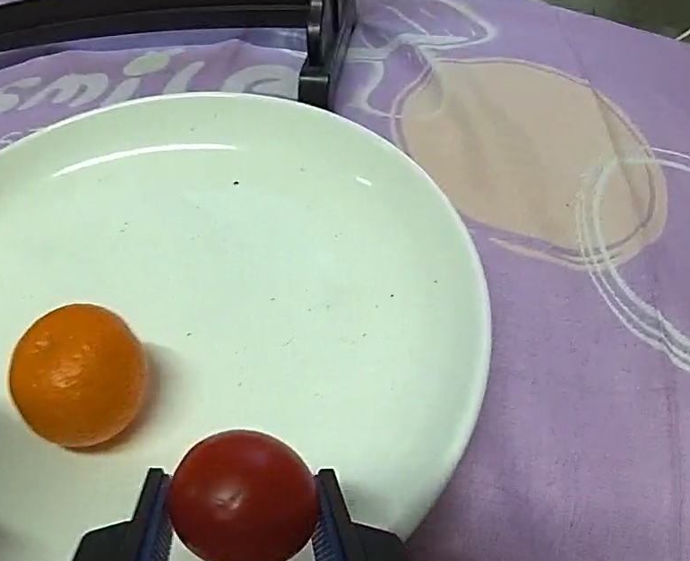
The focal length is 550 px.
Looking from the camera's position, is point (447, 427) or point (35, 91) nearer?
point (447, 427)

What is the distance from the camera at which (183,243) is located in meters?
0.229

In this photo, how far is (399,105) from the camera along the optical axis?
303mm

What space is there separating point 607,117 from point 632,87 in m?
0.059

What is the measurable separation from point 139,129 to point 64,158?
0.134ft

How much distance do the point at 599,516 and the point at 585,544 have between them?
11 mm

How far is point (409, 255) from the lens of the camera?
20.9 centimetres

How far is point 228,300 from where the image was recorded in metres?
0.208

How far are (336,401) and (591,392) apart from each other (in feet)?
0.316

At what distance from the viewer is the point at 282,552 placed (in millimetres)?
99

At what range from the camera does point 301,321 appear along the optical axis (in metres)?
0.201

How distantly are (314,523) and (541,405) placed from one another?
0.370 feet

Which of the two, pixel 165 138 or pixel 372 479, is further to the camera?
pixel 165 138

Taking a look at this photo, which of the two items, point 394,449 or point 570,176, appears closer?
point 394,449

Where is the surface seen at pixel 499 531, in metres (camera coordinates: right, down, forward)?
(0.051, 0.076, 0.156)

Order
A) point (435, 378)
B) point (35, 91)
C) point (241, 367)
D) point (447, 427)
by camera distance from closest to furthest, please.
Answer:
point (447, 427) < point (435, 378) < point (241, 367) < point (35, 91)

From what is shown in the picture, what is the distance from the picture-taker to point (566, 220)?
24.3 centimetres

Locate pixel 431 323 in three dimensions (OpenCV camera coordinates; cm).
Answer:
(3.0, 1.4, 18.6)

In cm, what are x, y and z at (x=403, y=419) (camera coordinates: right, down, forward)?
(1.9, 4.2, 16.5)

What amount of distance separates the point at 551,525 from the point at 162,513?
0.412 feet

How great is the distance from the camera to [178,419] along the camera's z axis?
0.173 meters

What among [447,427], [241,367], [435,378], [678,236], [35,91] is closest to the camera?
[447,427]

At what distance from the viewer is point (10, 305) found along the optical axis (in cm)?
20.4
